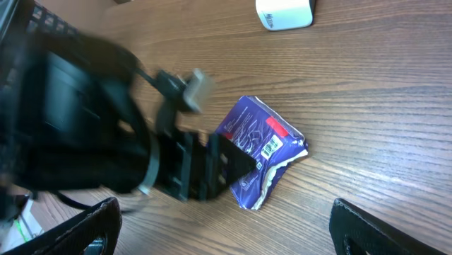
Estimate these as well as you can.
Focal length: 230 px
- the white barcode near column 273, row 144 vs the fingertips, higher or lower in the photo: higher
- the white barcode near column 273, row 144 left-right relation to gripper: right
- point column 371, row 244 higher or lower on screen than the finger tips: lower
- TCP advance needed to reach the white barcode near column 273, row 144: 20 cm
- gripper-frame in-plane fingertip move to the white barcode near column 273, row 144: right: 7 cm, down: 8 cm
